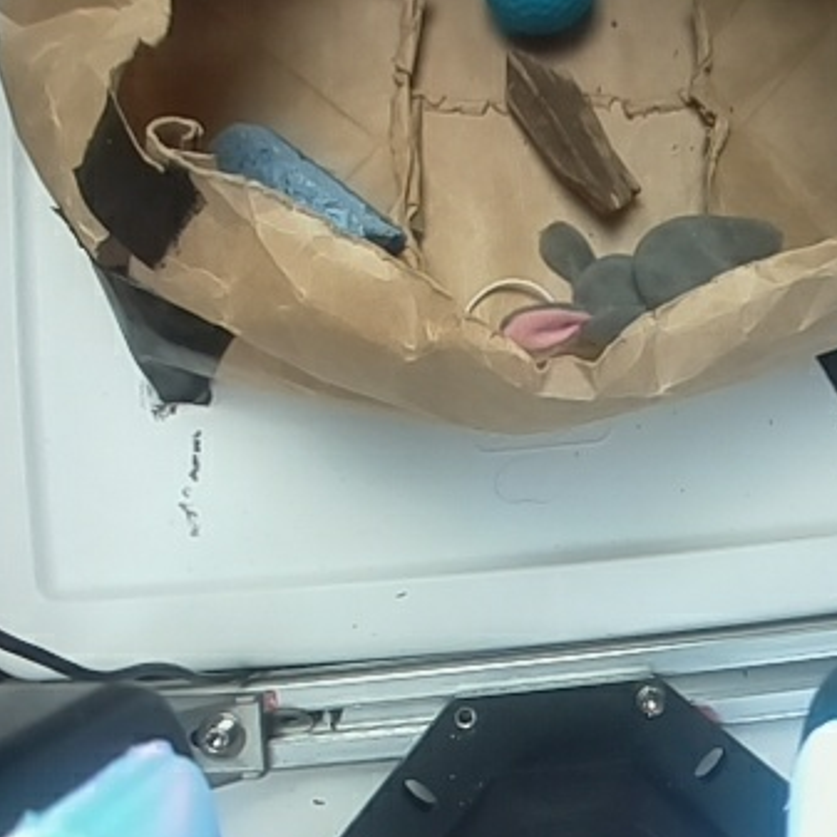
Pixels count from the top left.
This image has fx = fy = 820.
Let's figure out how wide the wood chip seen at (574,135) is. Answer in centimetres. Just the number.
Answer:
2.5
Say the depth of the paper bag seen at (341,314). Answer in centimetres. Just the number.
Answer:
16.5
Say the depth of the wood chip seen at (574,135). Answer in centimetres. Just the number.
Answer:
28.0
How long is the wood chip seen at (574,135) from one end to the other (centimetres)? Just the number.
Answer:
7.1
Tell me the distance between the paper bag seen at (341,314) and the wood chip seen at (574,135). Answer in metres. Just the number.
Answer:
0.154
